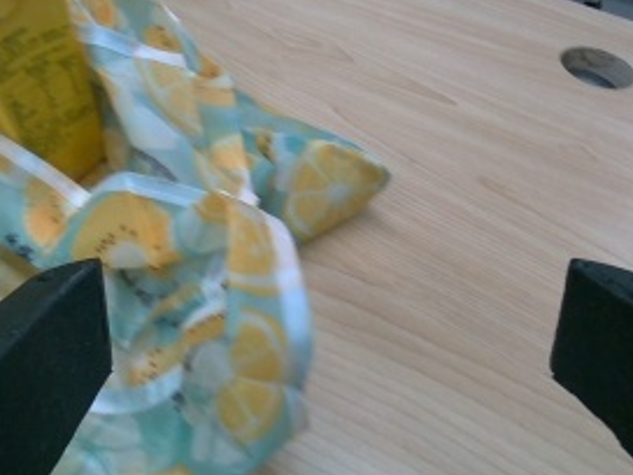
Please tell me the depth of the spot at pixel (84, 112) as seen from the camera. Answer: 8.6 inches
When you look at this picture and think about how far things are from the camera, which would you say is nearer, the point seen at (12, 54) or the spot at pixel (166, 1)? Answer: the point seen at (12, 54)
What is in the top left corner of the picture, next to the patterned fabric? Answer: It is a yellow object with darker printing on it, partly out of view.
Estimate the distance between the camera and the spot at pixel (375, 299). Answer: 8.5 inches
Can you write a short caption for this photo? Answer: A fruit-print fabric item lies on a light wooden table, seen between two dark gripper fingers.
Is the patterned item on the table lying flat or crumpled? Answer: It is crumpled, with folds and raised edges.
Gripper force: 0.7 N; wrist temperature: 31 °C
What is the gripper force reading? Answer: 0.7 N
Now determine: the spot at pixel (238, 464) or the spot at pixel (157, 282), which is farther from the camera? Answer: the spot at pixel (157, 282)
